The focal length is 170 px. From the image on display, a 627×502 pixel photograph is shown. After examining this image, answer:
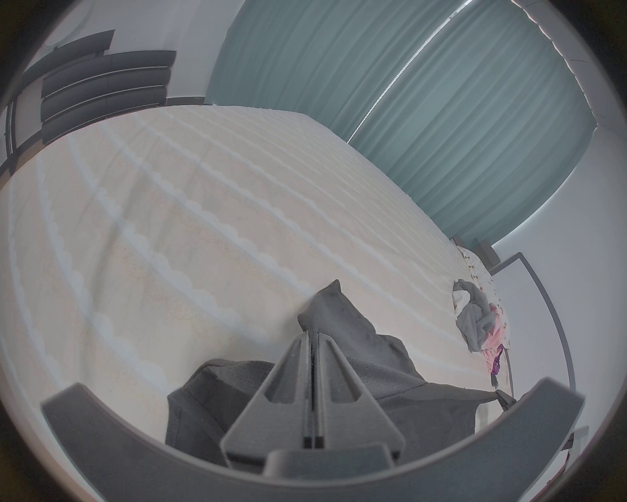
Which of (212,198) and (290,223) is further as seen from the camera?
(290,223)

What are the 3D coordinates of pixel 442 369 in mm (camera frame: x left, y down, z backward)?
(-261, 240, -247)

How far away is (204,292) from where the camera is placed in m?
0.140

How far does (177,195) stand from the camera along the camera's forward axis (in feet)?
0.572

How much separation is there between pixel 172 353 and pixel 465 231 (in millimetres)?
2039

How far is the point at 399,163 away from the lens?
1.197 m

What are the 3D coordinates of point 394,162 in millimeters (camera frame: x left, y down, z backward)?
(-659, -721, -1210)

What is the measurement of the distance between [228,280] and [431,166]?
1.577 metres

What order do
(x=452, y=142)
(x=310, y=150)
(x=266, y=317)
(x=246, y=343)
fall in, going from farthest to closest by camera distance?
(x=452, y=142) → (x=310, y=150) → (x=266, y=317) → (x=246, y=343)

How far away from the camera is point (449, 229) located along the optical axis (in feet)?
4.483

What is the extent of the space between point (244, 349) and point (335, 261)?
17.3 cm

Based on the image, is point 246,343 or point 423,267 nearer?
point 246,343

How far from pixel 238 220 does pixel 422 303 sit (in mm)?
396

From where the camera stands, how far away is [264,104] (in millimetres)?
1209

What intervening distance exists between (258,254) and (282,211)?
9.3cm

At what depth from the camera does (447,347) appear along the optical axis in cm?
29.5

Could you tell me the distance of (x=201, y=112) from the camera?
0.329m

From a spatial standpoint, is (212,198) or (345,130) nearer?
(212,198)

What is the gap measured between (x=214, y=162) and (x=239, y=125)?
24.4 cm

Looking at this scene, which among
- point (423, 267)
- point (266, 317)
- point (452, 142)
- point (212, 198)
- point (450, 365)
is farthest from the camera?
point (452, 142)

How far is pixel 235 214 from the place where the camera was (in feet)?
0.684

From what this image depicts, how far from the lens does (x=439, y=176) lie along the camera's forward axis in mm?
1130

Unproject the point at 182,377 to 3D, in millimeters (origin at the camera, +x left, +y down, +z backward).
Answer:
(103, 99, -92)
